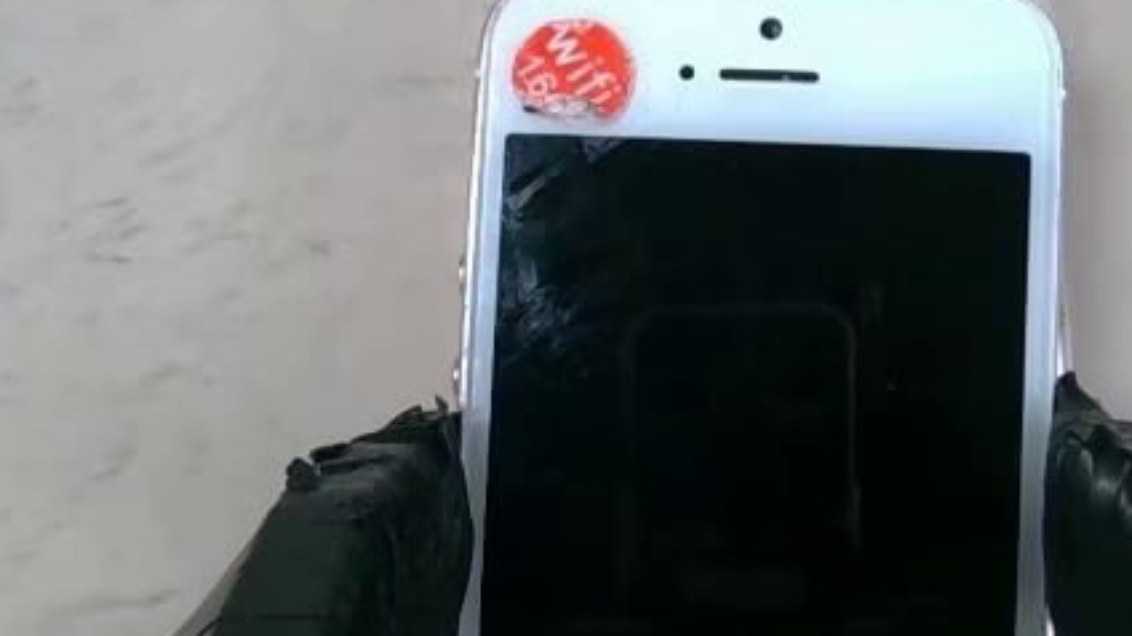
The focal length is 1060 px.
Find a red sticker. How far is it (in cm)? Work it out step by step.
Position in the image: (572, 68)
Edge pixels: (513, 69), (631, 69)
Size in pixels = 631 - 513 = 118 px
Real size ≈ 1.1 cm
Distance from the camera = focal length * real size / size in pixels = 1060 * 1.1 / 118 = 9.9 cm
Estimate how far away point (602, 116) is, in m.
0.098
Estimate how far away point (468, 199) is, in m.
0.100
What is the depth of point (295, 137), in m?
0.107
